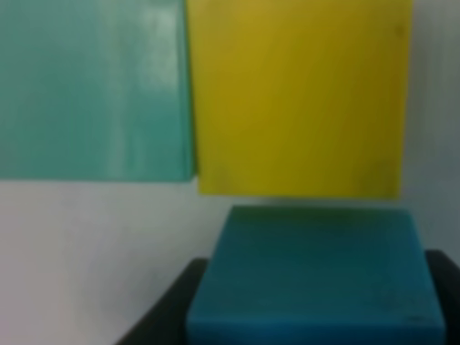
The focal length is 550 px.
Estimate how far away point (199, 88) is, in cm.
9.9
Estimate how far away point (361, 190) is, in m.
0.10
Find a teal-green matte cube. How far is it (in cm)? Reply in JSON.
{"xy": [96, 92], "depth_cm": 9.9}
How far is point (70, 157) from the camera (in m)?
0.10
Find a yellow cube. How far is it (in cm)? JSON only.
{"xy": [301, 66], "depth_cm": 9.8}
